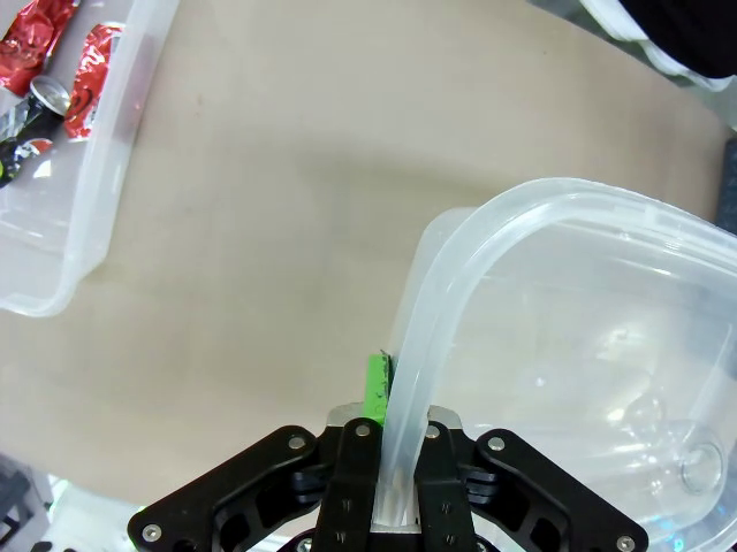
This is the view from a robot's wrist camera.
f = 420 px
how about the surface at (44, 81), is it farther than 5 inches from the camera
(Y/N)
Y
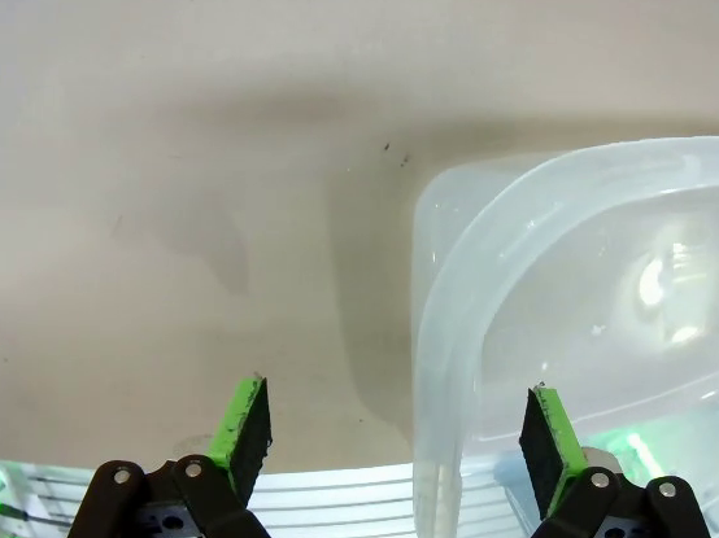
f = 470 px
how about the surface at (541, 339), is it farther than 6.3 inches from the camera
(Y/N)
Y
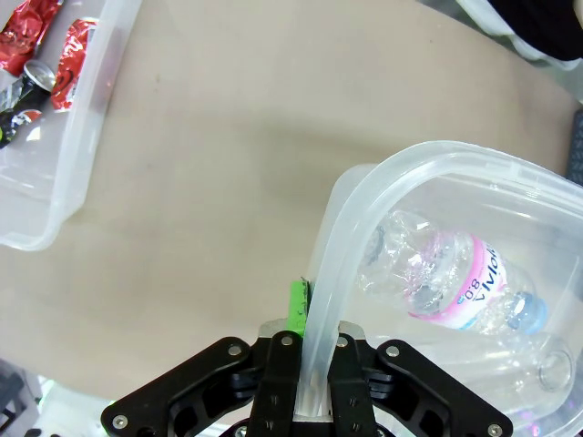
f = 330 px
how about the surface at (14, 270), is it farther than 6 inches from the camera
(Y/N)
Y
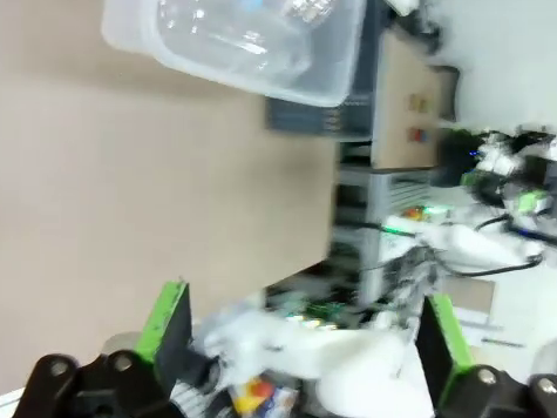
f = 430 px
how about the surface at (333, 156), is it farther than 100 inches from the camera
(Y/N)
N
